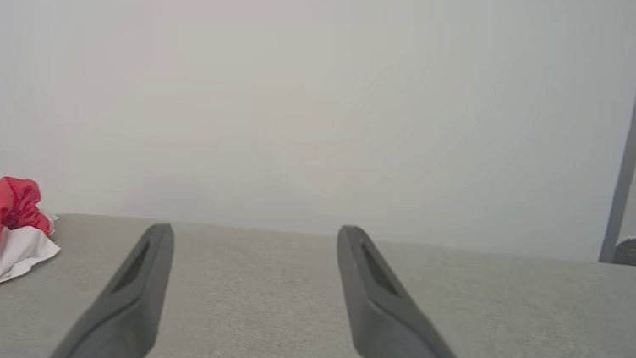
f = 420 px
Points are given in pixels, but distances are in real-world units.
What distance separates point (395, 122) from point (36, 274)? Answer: 0.483 m
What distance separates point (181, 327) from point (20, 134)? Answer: 0.711 m
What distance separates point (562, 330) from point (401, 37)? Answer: 0.368 m
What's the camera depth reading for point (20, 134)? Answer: 0.781 m
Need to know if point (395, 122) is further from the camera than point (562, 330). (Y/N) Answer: Y
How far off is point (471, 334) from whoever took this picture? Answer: 0.318 m
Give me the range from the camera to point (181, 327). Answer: 0.328 m
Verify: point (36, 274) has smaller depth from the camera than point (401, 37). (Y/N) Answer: Y
